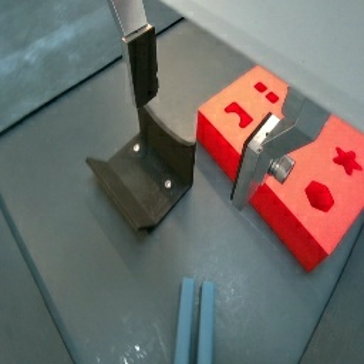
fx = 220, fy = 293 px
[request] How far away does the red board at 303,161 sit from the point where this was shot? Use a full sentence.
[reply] The red board at 303,161 lies at roughly 0.307 metres from the camera.
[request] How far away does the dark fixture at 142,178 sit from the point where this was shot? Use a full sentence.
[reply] The dark fixture at 142,178 lies at roughly 0.344 metres from the camera.
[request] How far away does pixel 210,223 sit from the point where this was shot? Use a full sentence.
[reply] Pixel 210,223 lies at roughly 0.320 metres from the camera.
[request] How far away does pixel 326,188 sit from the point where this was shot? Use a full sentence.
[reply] Pixel 326,188 lies at roughly 0.289 metres from the camera.
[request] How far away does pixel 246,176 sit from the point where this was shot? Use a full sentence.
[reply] Pixel 246,176 lies at roughly 0.120 metres from the camera.
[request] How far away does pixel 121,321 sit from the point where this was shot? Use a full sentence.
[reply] Pixel 121,321 lies at roughly 0.264 metres from the camera.
